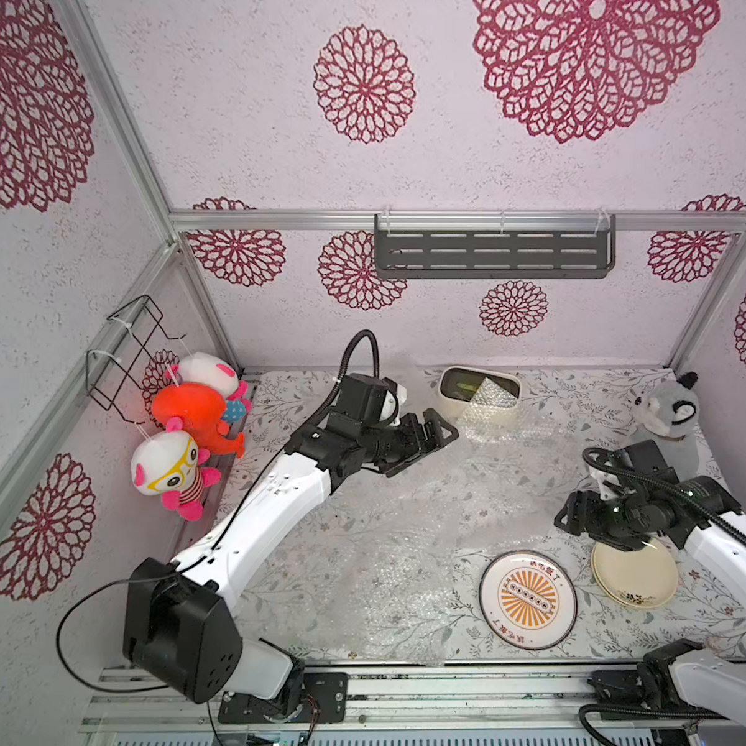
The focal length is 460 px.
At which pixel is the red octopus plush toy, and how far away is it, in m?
(178, 400), 0.908 m
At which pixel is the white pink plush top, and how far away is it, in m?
(201, 367), 0.959 m
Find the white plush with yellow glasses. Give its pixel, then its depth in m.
(168, 464), 0.801 m
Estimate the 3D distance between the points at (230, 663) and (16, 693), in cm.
41.0
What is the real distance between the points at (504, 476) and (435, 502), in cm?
16.9
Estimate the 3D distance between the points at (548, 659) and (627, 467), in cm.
40.0
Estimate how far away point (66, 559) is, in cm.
71.1
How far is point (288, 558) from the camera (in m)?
0.915
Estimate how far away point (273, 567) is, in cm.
89.5
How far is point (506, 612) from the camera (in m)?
0.842
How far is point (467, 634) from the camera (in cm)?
82.3
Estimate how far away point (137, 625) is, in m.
0.432
